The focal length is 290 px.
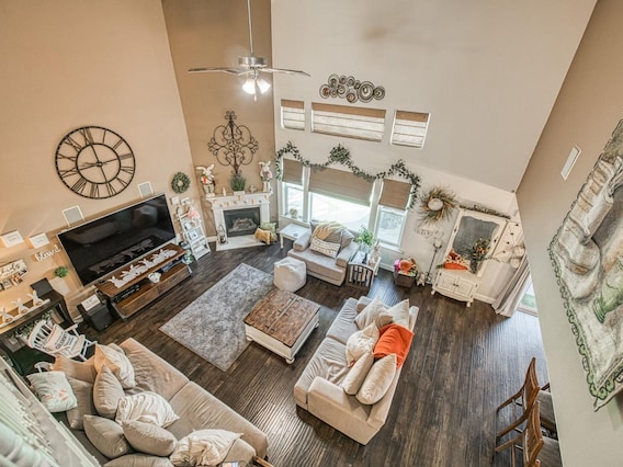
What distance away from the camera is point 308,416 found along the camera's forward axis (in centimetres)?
355

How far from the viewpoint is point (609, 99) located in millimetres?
2075

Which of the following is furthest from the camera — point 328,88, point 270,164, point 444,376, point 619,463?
point 270,164

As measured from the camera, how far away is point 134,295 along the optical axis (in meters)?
4.85

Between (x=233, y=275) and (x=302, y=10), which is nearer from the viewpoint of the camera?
(x=302, y=10)

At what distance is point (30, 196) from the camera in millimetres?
3809

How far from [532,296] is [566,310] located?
439cm

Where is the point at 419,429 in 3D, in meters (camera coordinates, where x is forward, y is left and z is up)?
(3.48, -1.29, -2.34)

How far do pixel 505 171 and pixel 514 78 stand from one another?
1.25 m

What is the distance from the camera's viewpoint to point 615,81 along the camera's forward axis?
2.04 meters

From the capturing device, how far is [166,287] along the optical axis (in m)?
5.23

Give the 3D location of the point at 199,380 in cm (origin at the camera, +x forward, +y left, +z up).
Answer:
(391, 150, -197)

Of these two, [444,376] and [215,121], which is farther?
[215,121]

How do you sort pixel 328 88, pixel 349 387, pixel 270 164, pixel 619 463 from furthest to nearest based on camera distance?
pixel 270 164 → pixel 328 88 → pixel 349 387 → pixel 619 463

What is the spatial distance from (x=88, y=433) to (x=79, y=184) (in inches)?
133

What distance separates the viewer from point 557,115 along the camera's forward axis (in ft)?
11.2

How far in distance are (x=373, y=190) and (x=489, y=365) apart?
335 centimetres

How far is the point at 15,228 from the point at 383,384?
4.88 m

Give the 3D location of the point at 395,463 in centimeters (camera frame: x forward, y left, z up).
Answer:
(318, -92, -252)

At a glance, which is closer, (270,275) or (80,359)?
(80,359)

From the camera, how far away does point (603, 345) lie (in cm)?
136

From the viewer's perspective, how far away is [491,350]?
4448 millimetres

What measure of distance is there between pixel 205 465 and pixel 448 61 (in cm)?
543
